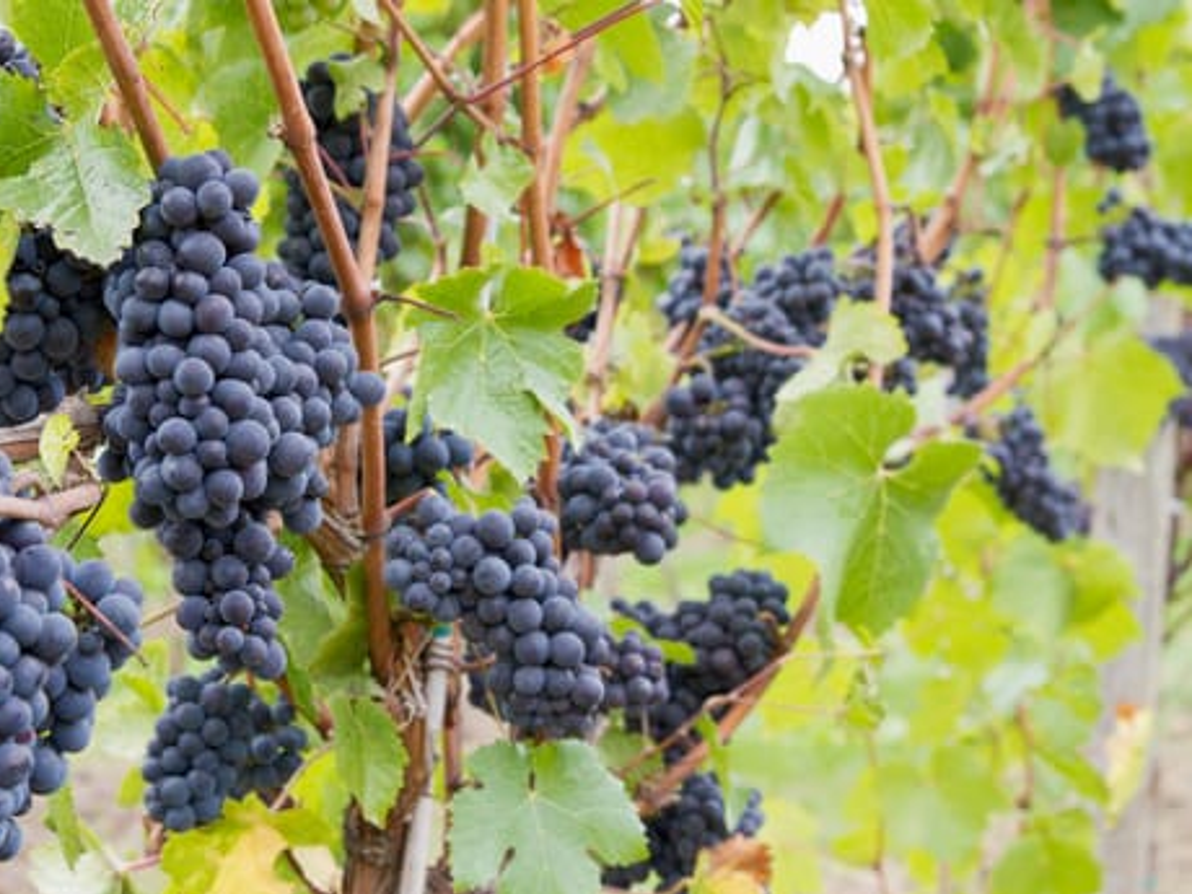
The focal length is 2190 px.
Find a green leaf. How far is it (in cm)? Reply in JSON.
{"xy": [861, 501], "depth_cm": 109.7}
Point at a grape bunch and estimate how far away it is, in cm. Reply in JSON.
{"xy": [221, 405], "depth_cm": 78.1}
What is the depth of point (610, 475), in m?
1.00
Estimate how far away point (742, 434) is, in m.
1.16
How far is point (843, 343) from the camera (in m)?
1.15
